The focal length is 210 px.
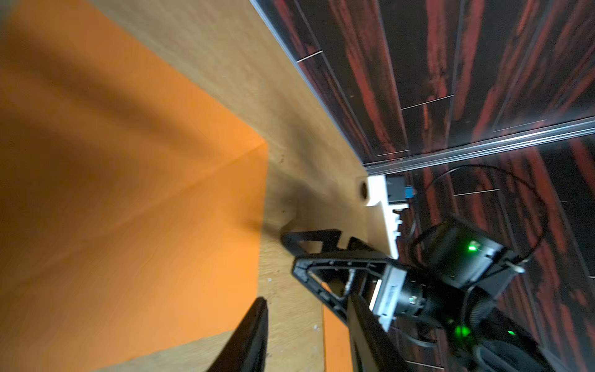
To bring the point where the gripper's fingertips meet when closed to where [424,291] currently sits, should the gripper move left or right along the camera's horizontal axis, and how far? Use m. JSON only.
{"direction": "right", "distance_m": 0.122}

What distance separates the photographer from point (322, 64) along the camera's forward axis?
1.377ft

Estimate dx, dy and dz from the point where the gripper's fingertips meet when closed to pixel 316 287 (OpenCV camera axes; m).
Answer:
(0.010, 0.027, 0.078)

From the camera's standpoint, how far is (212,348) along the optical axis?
0.165 metres

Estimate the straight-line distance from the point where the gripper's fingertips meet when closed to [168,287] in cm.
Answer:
10.7

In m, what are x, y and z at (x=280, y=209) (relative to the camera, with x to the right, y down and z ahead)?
(-0.032, 0.026, 0.271)

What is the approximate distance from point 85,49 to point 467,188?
2.732 feet

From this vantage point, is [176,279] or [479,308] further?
[479,308]

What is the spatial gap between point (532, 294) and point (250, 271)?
732mm

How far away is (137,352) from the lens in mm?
124

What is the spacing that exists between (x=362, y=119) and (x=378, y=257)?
0.467 meters

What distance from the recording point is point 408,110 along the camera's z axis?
0.536 meters

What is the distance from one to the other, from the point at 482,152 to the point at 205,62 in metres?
0.800

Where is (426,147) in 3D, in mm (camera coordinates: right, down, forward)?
(409, -129, 702)

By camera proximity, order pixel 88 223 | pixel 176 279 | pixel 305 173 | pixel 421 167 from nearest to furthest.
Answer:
1. pixel 88 223
2. pixel 176 279
3. pixel 305 173
4. pixel 421 167

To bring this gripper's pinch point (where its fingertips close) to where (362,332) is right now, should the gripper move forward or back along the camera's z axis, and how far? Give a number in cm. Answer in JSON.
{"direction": "back", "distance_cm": 2.0}

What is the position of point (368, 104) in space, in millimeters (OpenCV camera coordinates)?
(160, -196, 525)

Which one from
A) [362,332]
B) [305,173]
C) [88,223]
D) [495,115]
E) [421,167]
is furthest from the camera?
[421,167]

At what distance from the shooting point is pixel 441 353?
0.587 m

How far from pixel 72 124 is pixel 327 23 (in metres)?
0.363

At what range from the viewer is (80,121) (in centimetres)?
11.7

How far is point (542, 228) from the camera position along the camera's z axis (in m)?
0.550

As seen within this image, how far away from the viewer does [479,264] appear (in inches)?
7.73

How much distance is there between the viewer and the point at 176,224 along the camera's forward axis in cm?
15.4

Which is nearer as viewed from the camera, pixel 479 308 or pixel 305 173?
pixel 479 308

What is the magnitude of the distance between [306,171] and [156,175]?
230 mm

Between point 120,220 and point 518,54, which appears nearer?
point 120,220
